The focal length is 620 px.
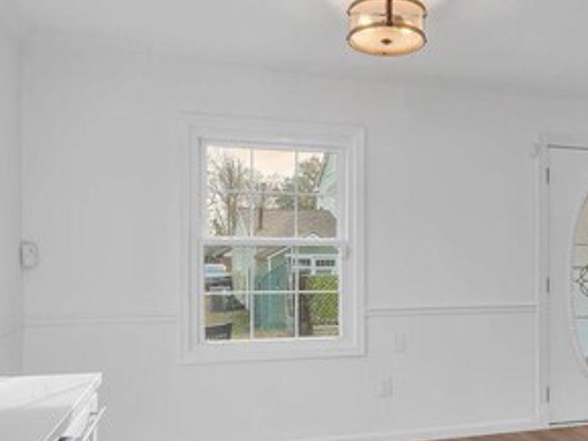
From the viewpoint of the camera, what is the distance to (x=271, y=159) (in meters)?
3.96

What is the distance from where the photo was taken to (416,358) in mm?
3968

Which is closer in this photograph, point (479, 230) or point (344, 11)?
point (344, 11)

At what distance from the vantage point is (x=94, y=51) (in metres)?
3.72

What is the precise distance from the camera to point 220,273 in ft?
12.6

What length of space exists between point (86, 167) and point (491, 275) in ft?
8.55

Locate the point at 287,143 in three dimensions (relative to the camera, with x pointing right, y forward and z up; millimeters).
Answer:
(-14, 3927, 471)

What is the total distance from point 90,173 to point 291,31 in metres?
1.38

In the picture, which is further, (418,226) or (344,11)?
(418,226)

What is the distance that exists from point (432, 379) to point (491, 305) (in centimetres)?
65

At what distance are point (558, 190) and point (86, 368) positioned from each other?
326cm

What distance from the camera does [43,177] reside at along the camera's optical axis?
3635mm

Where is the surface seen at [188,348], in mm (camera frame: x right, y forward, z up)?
(-596, 3710, -758)

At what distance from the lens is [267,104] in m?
3.90

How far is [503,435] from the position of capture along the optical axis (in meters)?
3.94

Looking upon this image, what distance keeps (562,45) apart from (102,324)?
2.99m

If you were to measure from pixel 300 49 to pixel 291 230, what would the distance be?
3.57 ft

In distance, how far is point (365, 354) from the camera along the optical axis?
12.8 feet

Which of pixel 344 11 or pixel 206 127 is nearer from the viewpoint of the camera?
pixel 344 11

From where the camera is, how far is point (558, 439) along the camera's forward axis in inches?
150

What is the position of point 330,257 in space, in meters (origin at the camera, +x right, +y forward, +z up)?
(0.25, 3.97, -0.24)
